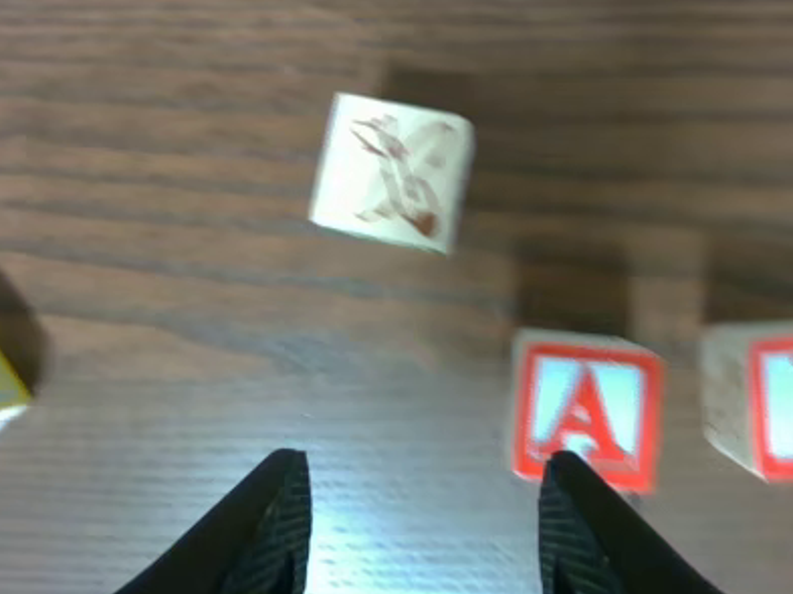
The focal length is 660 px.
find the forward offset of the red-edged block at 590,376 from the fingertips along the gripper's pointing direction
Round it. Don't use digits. Four centimetres
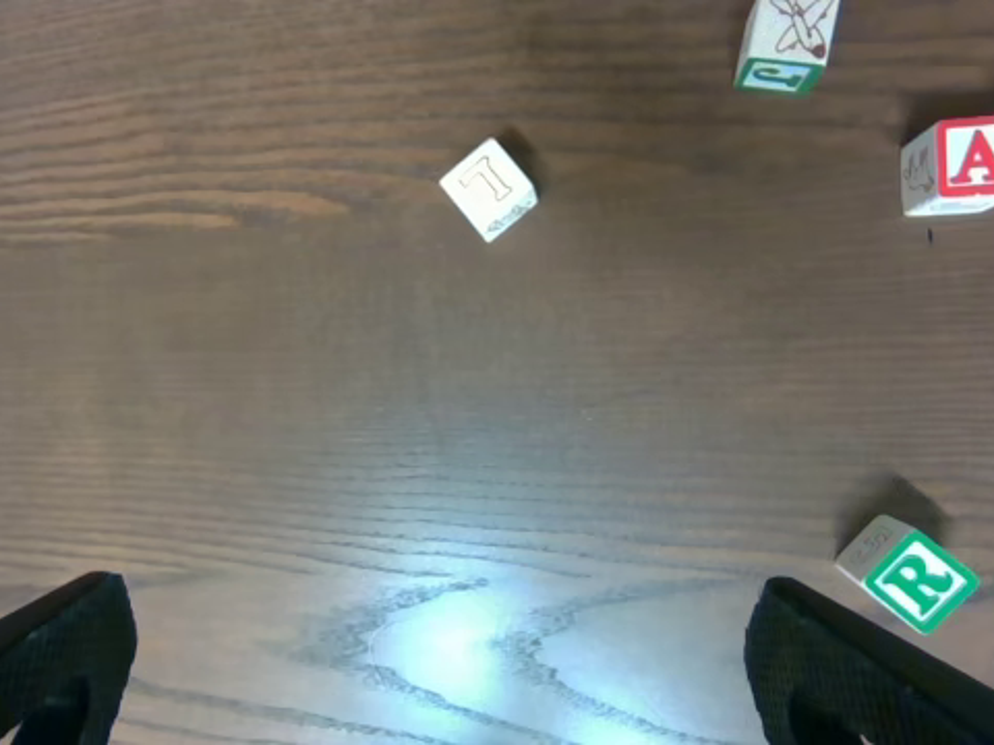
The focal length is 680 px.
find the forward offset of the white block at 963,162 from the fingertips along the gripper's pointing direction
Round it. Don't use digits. Nineteen centimetres
